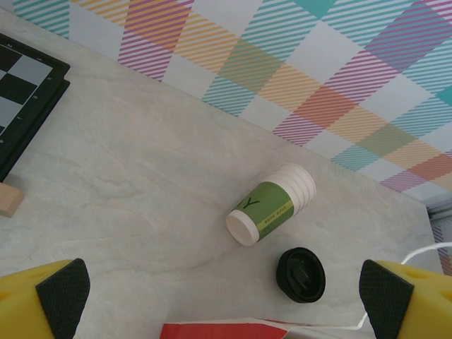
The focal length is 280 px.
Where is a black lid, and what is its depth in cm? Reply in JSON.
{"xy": [300, 273], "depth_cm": 48.4}
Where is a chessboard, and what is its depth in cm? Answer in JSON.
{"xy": [33, 84], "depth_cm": 38.9}
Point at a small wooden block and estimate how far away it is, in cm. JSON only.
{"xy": [11, 195], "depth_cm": 33.0}
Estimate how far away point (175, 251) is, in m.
0.422
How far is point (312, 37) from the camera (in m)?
0.433
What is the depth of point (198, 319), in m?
0.395
